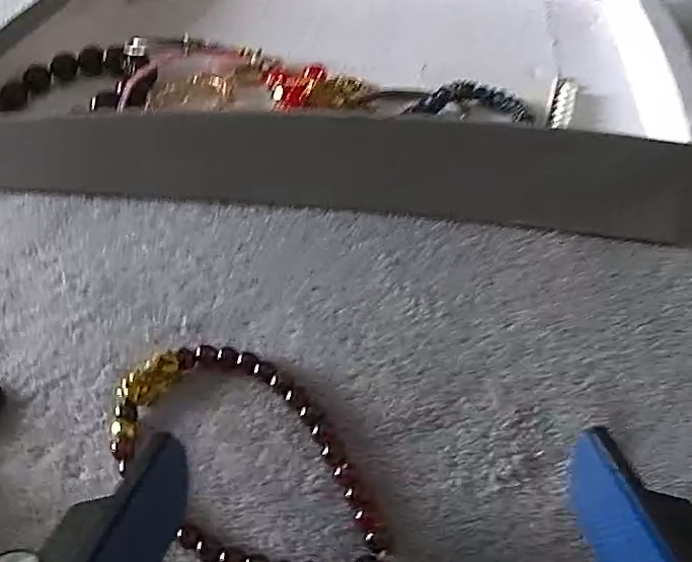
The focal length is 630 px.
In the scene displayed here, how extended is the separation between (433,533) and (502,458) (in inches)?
0.92

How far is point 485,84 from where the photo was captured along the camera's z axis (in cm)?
23.1

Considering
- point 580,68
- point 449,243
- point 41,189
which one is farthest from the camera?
point 580,68

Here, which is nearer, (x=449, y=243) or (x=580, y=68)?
(x=449, y=243)

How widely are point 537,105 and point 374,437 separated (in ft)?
0.47

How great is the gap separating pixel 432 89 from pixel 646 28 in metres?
0.09

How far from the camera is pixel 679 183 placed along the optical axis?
15.1 cm

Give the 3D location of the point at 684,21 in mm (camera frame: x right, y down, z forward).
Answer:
(182, -142, 282)

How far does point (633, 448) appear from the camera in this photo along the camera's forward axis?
128 mm

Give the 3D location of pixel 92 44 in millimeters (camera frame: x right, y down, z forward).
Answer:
(-138, -127, 301)

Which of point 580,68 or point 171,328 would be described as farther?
point 580,68

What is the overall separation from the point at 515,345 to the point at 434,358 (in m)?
0.02

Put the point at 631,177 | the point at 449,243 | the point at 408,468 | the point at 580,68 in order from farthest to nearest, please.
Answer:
the point at 580,68 → the point at 449,243 → the point at 631,177 → the point at 408,468

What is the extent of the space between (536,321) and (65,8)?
0.29 metres

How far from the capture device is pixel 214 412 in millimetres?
144

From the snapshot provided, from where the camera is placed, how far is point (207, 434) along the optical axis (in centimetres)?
14.0

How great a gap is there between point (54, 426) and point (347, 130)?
109mm

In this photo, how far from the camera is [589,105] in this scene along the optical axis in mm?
215

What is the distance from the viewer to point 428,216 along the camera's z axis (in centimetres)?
18.2

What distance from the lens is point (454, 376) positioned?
0.15 m

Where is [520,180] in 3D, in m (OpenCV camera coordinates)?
(0.047, -0.027, 0.164)

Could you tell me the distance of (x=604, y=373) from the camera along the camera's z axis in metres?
0.14
